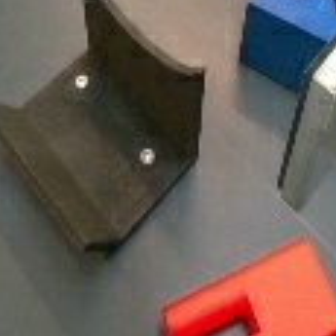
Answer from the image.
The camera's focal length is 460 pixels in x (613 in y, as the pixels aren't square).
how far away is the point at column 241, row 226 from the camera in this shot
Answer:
approx. 32.0 centimeters
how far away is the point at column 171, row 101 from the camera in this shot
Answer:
approx. 31.8 centimeters
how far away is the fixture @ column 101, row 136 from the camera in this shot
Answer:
approx. 34.2 centimeters
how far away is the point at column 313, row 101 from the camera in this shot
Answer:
approx. 11.4 centimeters
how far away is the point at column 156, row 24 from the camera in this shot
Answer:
approx. 40.4 centimeters
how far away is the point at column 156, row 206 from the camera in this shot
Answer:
approx. 32.5 centimeters
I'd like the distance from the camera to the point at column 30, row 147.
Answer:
approx. 31.7 centimeters
